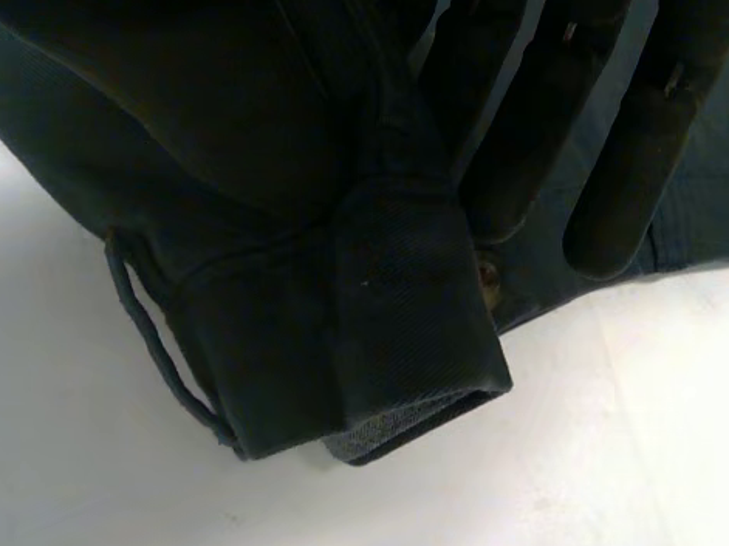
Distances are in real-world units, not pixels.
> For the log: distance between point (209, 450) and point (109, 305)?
About 4.5 cm.
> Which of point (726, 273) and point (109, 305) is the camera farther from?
Point (726, 273).
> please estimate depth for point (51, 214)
About 15.6 cm.
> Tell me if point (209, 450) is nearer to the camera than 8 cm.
No.
